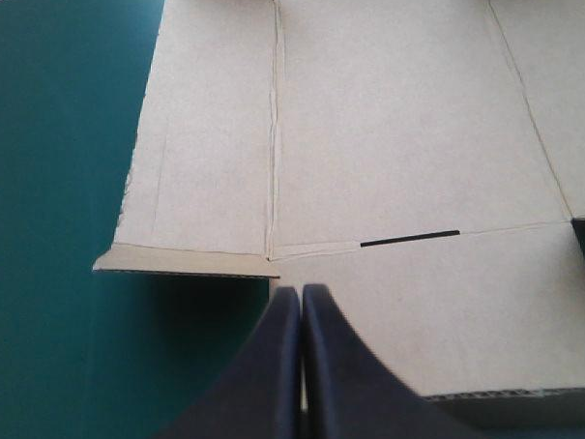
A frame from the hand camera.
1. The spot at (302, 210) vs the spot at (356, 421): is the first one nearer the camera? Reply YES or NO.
NO.
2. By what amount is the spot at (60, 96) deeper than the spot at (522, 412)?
About 22.5 centimetres.
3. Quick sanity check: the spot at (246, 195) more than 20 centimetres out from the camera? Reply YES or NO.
YES.
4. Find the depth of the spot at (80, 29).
About 51.7 centimetres.
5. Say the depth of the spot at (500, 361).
About 25.2 centimetres.
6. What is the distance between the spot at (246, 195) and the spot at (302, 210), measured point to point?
About 4.3 centimetres.
